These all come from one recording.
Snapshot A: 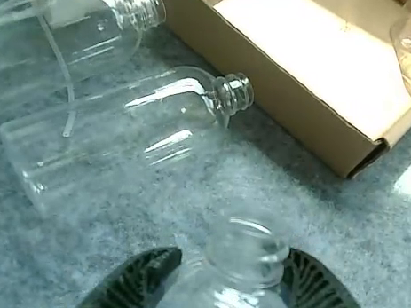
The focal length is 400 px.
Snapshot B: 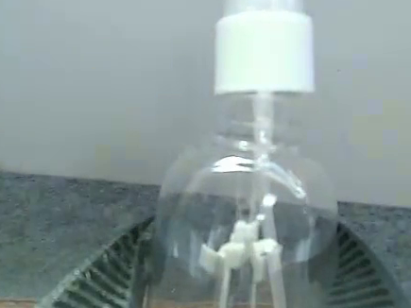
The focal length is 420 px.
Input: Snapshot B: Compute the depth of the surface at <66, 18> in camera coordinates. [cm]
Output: Around 20.9 centimeters.
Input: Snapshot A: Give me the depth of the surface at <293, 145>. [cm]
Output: It's roughly 21.5 centimeters from the lens.
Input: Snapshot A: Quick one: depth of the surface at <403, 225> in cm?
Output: Depth: 19.8 centimeters.
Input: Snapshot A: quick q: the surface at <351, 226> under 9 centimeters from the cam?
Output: no
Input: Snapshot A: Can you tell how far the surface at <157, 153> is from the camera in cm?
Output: Around 20.5 centimeters.
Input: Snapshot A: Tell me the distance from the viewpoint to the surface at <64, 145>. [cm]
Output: It's about 20.3 centimeters away.
